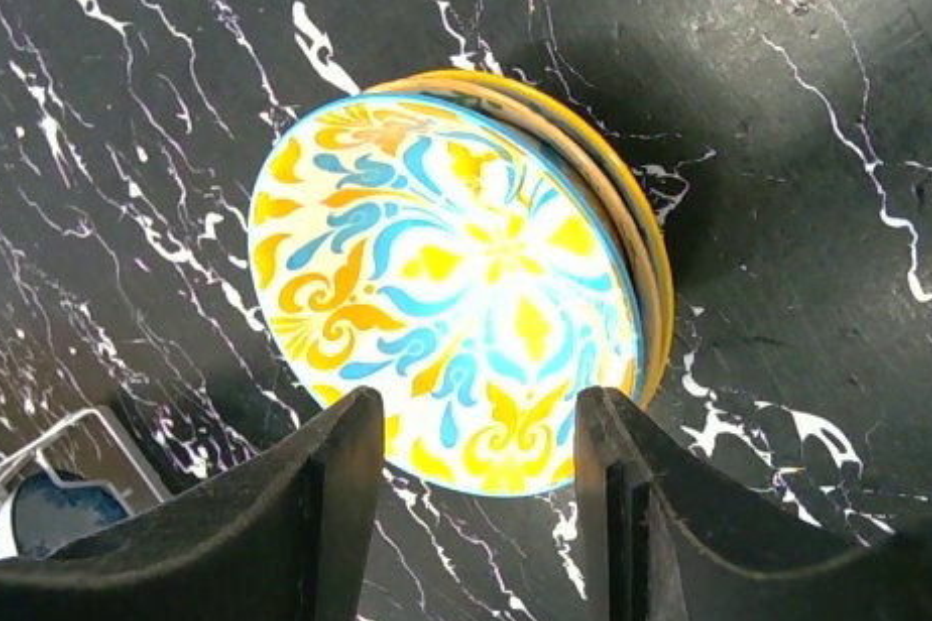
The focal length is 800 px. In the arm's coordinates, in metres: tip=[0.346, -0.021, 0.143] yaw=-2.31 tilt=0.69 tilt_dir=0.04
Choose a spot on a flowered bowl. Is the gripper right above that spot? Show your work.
Flowered bowl: pixel (432, 269)
Spot straight below the gripper: (691, 225)
Error right in the image ≈ -0.073 m
Error up in the image ≈ -0.016 m
Image right, in the arm's axes = (cos(yaw), sin(yaw)) = (cos(-2.31), sin(-2.31)) = (-0.674, -0.739)
Image up, in the arm's axes = (-sin(yaw), cos(yaw)) = (0.739, -0.674)
Move = error right · image right + error up · image up = -0.073 · (-0.674, -0.739) + (-0.016) · (0.739, -0.674) = (0.037, 0.065) m
New position = tip + move = (0.346, -0.021) + (0.037, 0.065) = (0.383, 0.044) m
Distance to move = √(0.037² + 0.065²) = 0.075 m
Lined up (within 0.02 m)? 0.075 ≥ 0.02, so no
